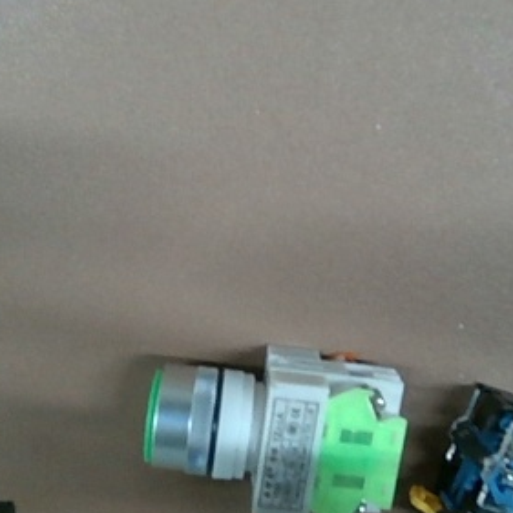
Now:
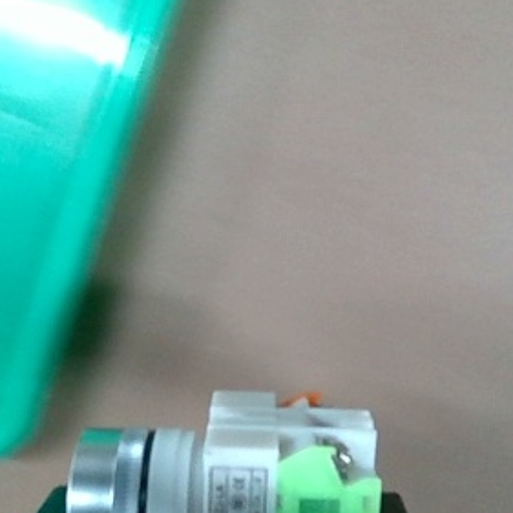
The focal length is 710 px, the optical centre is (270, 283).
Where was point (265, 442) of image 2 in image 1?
moved
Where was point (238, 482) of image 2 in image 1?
moved
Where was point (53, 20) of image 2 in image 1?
out of view
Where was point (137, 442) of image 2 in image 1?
moved
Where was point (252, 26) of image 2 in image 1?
out of view
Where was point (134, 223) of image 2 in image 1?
out of view
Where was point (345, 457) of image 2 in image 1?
moved
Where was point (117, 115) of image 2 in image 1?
out of view
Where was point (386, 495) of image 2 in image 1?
on the gripper
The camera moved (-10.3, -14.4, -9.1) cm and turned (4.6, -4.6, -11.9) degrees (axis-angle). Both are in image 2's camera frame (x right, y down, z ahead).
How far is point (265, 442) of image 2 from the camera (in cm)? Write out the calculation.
Same point in image 1: it moved, so can't triangulate
Depth by eye ≈ 12.8 cm
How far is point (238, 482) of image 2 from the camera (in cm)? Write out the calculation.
Same point in image 1: it moved, so can't triangulate
Depth by eye ≈ 12.5 cm
